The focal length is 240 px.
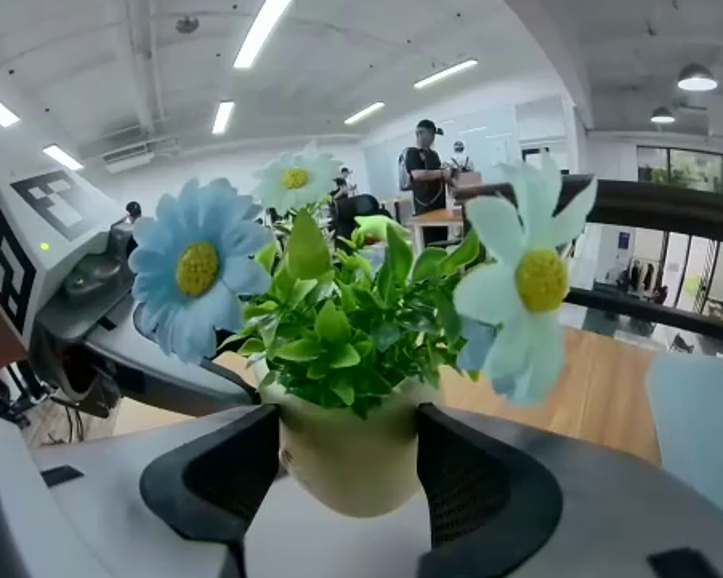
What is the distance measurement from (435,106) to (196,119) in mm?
5028

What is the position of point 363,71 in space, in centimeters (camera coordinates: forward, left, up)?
(390.6, -7.1, 436.9)

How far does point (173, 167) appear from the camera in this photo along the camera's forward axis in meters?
3.930

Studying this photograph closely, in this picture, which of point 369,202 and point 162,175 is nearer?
point 369,202

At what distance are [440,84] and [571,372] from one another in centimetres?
605.6

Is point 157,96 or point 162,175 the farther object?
point 162,175

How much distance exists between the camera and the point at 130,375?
0.087 m

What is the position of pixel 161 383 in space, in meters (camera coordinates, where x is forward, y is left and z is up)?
(0.092, 0.096, -0.046)

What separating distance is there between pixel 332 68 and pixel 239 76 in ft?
5.647

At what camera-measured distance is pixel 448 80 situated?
4.017m

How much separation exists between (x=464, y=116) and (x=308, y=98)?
11.218 feet

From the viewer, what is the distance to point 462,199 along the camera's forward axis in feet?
1.814

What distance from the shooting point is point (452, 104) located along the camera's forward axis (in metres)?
4.179

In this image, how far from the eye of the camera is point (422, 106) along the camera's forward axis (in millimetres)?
4585

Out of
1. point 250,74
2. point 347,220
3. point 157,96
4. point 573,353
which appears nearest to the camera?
point 573,353

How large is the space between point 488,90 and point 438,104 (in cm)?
109.3

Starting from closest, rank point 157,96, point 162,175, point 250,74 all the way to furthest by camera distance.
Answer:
point 157,96 < point 250,74 < point 162,175

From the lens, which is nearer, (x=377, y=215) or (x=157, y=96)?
(x=377, y=215)

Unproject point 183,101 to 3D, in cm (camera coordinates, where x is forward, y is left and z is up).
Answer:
(308.2, 316.3, 338.6)

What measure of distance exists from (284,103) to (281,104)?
0.491 feet

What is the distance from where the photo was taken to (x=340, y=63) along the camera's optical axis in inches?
138.68

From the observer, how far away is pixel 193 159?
409.1 cm

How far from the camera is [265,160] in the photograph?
4.896 metres
